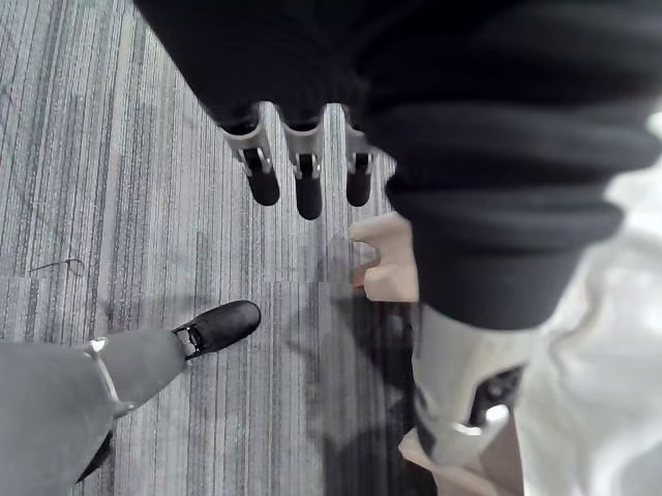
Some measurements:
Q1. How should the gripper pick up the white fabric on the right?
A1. Pinch a loose fold gently.

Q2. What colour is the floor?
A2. The floor is grey with lighter and darker stripes.

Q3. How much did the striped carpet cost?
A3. I can't tell the carpet's price from the photo.

Q4. Find the distance between the spot at pixel (186, 53) and the camera. Tell me briefly.
A4. 70 millimeters, roughly.

Q5. Which object has the greater depth, the spot located at (386, 267) or the spot at pixel (522, 350)? Answer in a sentence.
A5. That's the spot located at (386, 267).

